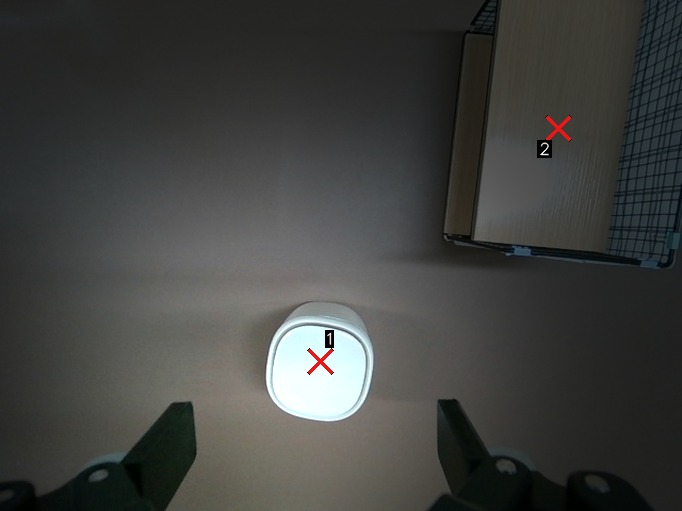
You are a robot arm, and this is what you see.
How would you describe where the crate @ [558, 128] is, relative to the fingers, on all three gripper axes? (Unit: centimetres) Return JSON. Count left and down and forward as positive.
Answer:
{"left_cm": -25.0, "down_cm": -15.8, "forward_cm": 33.3}
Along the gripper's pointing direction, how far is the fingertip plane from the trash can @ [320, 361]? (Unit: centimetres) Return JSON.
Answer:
{"estimate_cm": 34.6}
